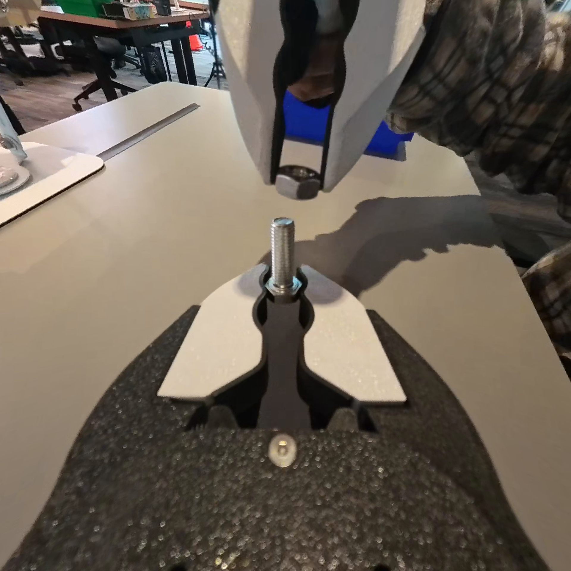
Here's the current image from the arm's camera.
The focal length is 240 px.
The bolt near (282, 247) appears at a camera distance of 102 millimeters.
Relative to the camera, the point at (144, 203) sits at a depth of 308 millimeters.
The segment joining the point at (144, 203) and the bolt near (282, 247) has a length of 288 millimeters.
The estimated depth of the nut near (297, 187) from the camera is 87 millimeters.
Straight-line distance, the point at (522, 246) to the nut near (297, 187): 486 millimeters.
Between the point at (299, 114) and the point at (298, 92), the more distant from the lens is the point at (299, 114).
The point at (522, 246) sits 389 millimeters from the camera.
In camera coordinates, the point at (75, 369) has a depth of 177 millimeters.
